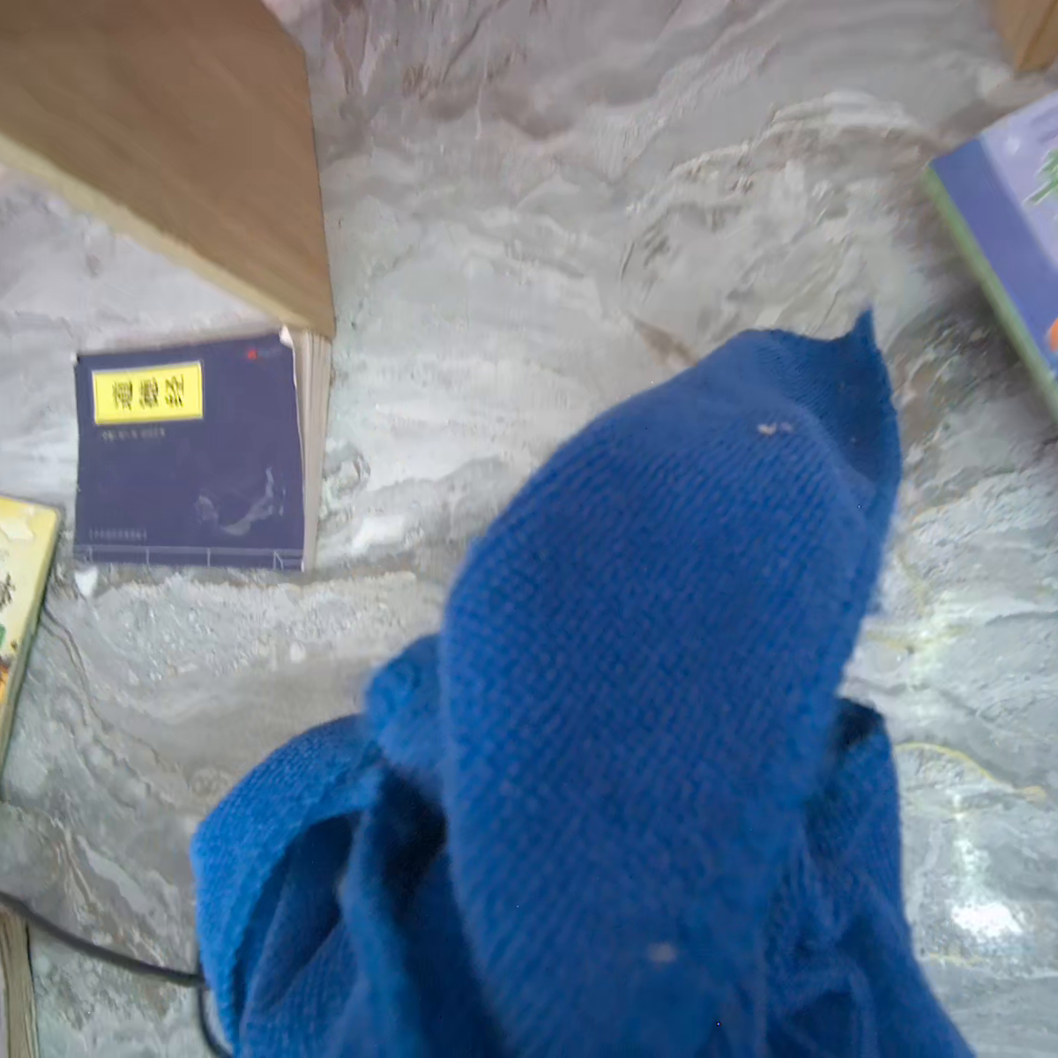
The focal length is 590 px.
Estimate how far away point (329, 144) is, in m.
0.401
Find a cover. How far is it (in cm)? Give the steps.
Pixel: (188, 413)
Opposite edges: (191, 564), (193, 345)
Span in pixels = √((193 - 191)² + (564 - 345)²) = 219 px
Physical span ≈ 13.1 cm
Distance = focal length × physical span / span in pixels = 590 × 13.1 / 219 = 35.3 cm
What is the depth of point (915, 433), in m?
0.274
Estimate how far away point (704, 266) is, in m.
0.315
